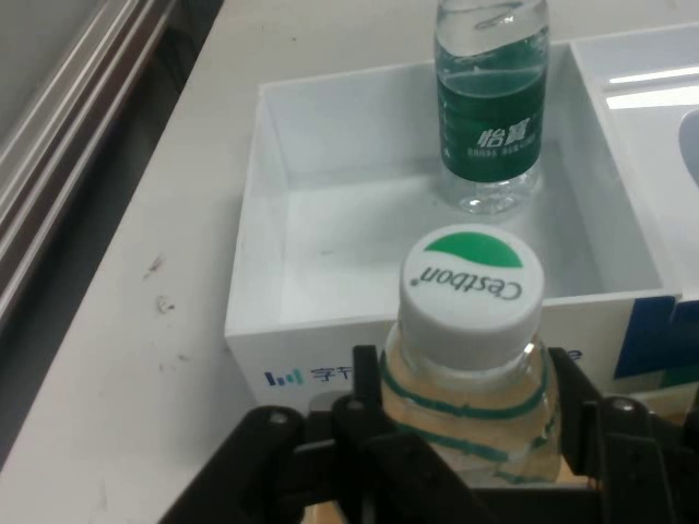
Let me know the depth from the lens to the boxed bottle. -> 14 in
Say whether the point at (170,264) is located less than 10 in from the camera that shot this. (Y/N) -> N
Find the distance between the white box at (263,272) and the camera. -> 15 in
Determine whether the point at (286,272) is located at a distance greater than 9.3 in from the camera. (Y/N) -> Y
